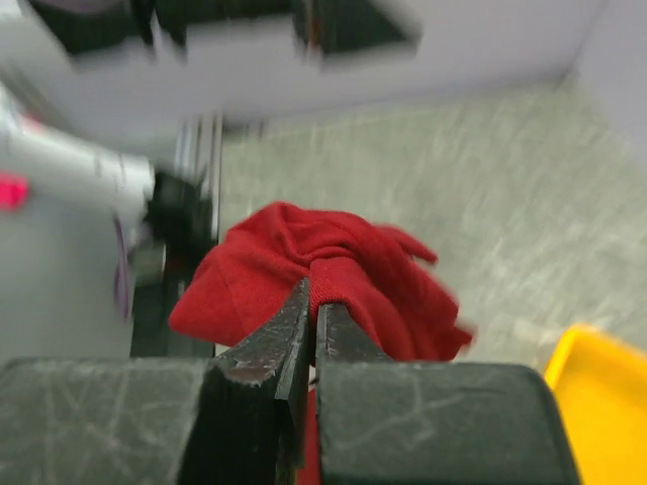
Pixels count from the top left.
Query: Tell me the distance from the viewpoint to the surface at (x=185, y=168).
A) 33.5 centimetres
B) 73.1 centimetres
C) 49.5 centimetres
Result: B) 73.1 centimetres
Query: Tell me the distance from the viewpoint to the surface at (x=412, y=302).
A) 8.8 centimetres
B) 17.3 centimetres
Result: B) 17.3 centimetres
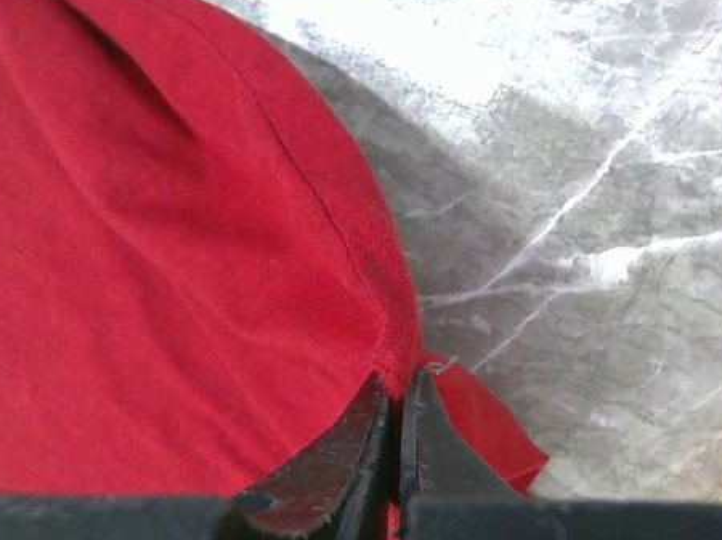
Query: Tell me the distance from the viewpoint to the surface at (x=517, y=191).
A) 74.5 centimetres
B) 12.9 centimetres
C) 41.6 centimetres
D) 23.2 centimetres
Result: D) 23.2 centimetres
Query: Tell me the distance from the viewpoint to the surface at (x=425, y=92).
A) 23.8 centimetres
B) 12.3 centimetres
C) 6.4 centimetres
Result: A) 23.8 centimetres
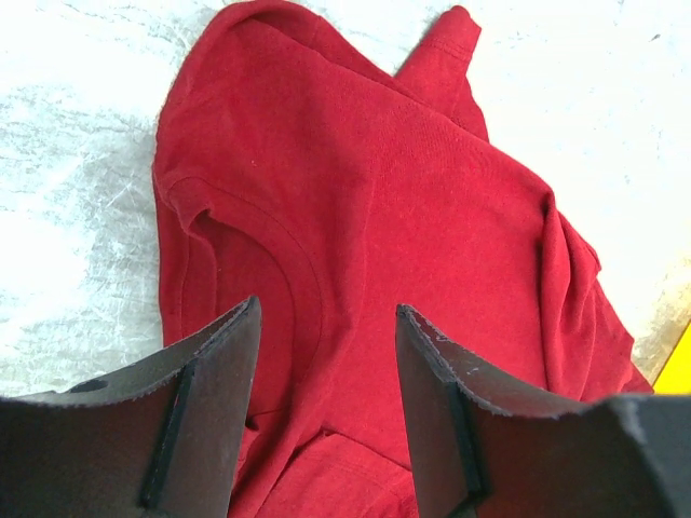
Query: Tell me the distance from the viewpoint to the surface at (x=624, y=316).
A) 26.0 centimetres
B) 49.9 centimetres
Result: B) 49.9 centimetres
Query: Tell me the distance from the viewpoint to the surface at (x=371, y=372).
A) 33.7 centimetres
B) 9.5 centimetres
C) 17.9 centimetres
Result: A) 33.7 centimetres
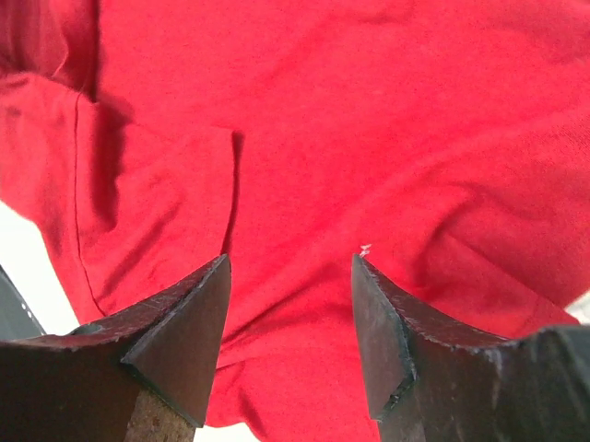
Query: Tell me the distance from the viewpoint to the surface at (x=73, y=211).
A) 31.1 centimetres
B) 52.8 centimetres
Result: A) 31.1 centimetres
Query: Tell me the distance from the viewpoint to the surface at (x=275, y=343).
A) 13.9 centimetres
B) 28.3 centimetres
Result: B) 28.3 centimetres
